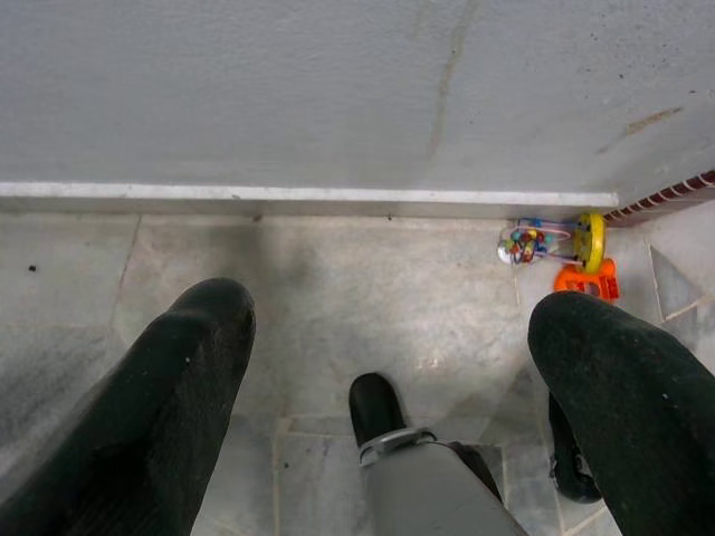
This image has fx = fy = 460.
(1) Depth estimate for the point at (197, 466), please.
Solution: Its depth is about 73 millimetres.
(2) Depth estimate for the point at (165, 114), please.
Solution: Its depth is about 391 millimetres.
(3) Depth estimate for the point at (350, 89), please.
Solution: Its depth is about 345 millimetres.
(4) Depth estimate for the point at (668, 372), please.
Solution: Its depth is about 67 millimetres.
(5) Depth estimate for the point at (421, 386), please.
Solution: Its depth is about 673 millimetres.
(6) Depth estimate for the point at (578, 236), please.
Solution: Its depth is about 651 millimetres.
